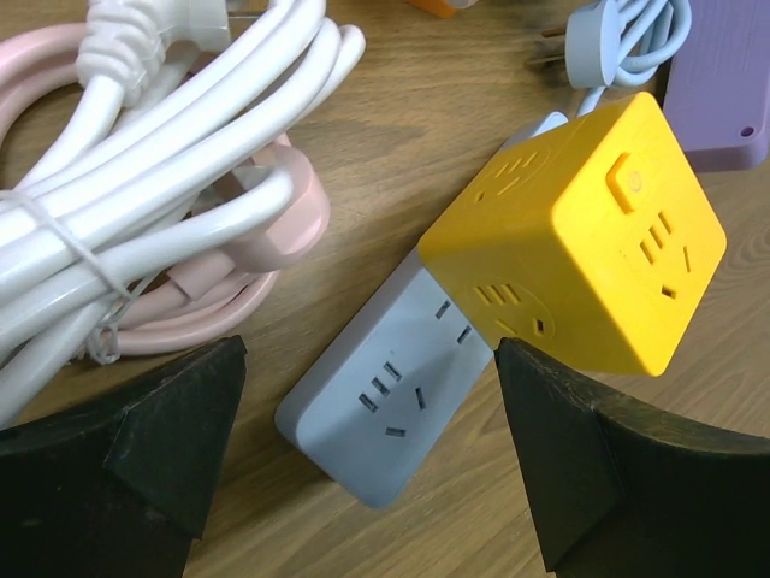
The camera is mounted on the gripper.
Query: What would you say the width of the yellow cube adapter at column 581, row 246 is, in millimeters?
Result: It measures about 79 mm.
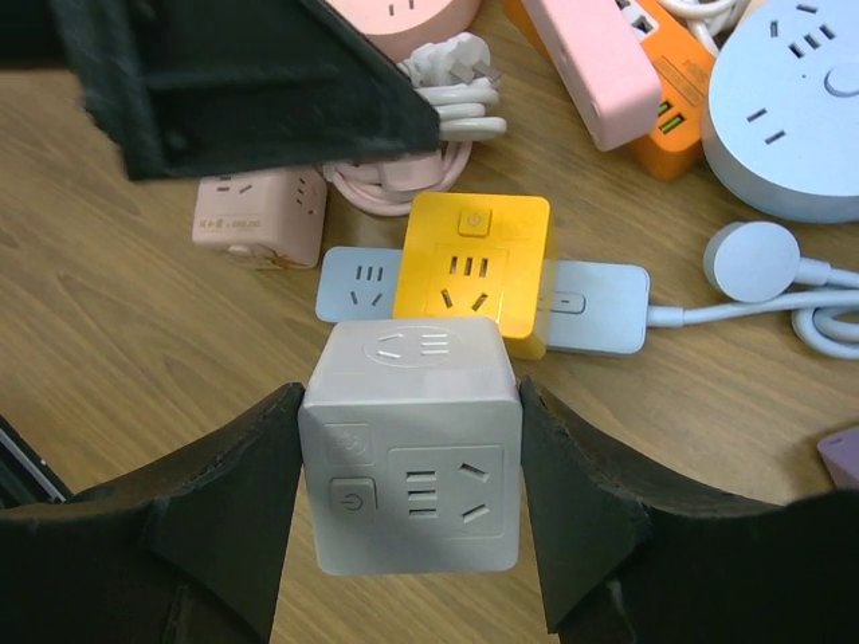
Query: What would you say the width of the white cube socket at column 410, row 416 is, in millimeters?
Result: It measures about 56 mm.
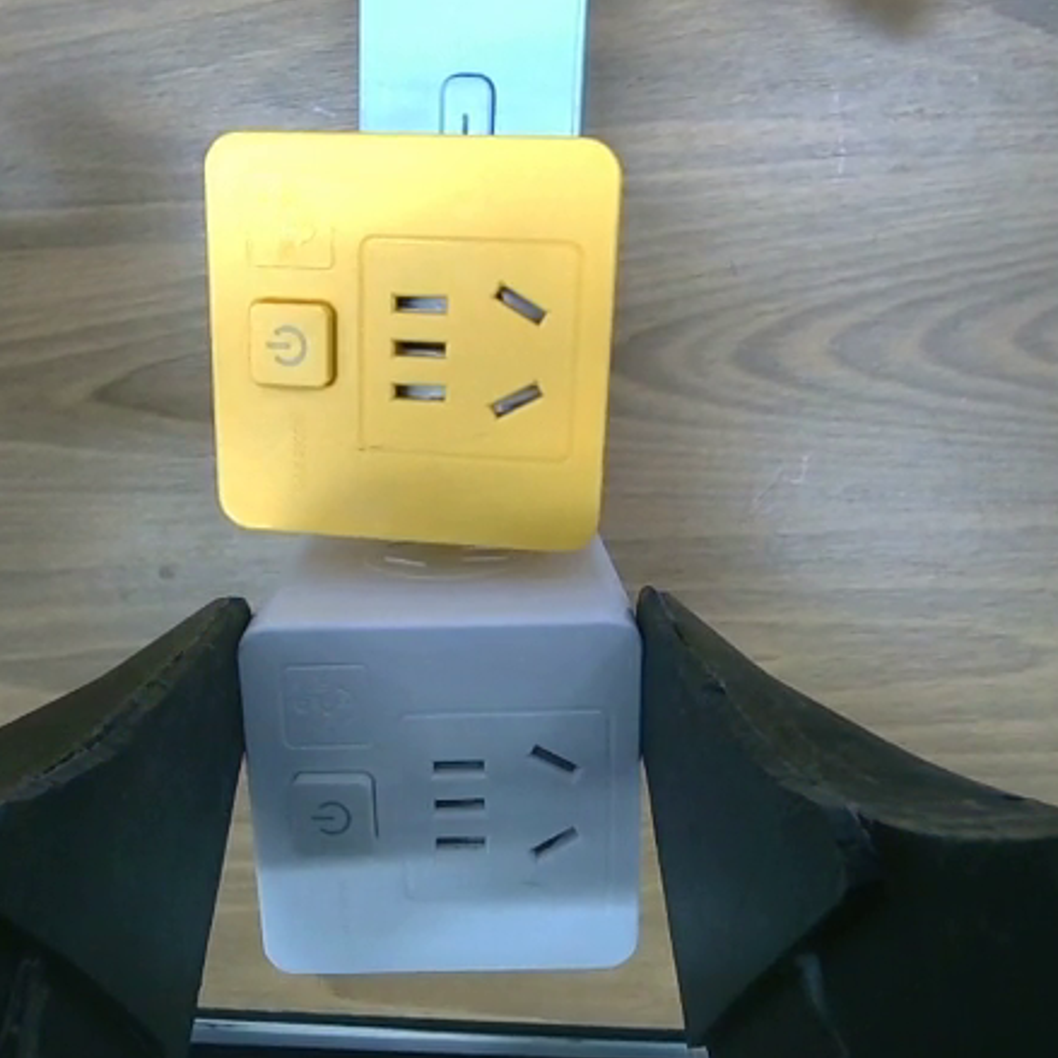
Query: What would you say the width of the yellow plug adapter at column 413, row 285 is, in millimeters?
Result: It measures about 57 mm.
